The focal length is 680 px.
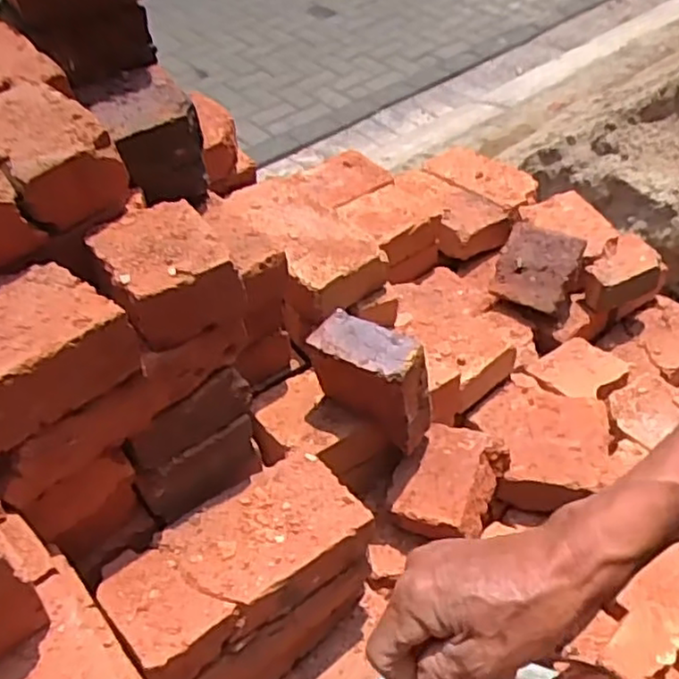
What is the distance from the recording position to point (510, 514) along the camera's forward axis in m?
0.668

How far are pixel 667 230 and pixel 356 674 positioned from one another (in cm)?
115.9

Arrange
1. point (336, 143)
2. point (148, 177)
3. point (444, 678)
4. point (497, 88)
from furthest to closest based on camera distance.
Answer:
point (497, 88) → point (336, 143) → point (148, 177) → point (444, 678)

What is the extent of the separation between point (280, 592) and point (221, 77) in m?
2.391

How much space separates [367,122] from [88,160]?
2067 mm

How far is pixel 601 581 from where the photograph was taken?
336mm

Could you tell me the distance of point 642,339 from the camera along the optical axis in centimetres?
88.5

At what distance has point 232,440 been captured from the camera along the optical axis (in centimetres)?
53.2

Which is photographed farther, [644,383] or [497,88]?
[497,88]

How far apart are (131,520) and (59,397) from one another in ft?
0.493

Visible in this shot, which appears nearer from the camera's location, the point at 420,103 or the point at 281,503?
the point at 281,503

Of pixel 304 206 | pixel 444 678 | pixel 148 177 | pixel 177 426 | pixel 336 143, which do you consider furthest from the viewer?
pixel 336 143

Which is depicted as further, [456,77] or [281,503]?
[456,77]

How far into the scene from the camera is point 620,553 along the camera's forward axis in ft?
1.100

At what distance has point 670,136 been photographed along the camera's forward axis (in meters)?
1.477

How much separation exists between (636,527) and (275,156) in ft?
6.708

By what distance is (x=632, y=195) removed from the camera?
1409mm

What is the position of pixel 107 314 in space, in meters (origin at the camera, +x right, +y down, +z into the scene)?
(-0.138, -0.015, 0.405)

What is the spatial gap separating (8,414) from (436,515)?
0.362 meters

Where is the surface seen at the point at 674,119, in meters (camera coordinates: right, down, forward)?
(0.729, -0.479, 1.481)

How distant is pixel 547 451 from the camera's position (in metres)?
0.652

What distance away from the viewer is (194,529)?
1.682 feet

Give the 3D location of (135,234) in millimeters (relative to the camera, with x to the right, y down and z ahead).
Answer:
(-140, -72, 468)
